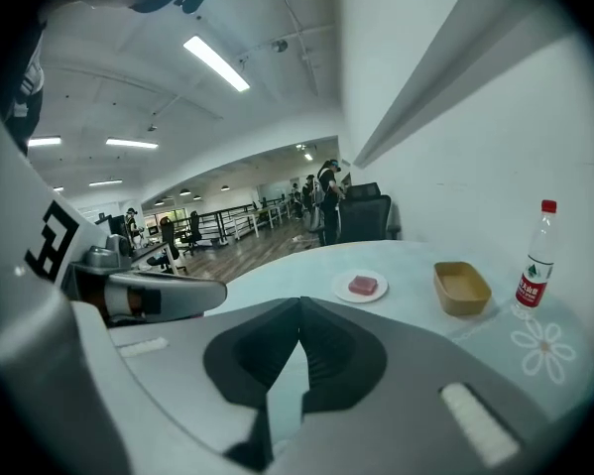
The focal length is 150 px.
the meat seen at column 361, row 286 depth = 37 centimeters
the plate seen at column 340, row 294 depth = 38 centimeters
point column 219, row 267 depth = 275 centimeters
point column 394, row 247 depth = 58 centimeters
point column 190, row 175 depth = 373 centimeters
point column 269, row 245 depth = 346 centimeters
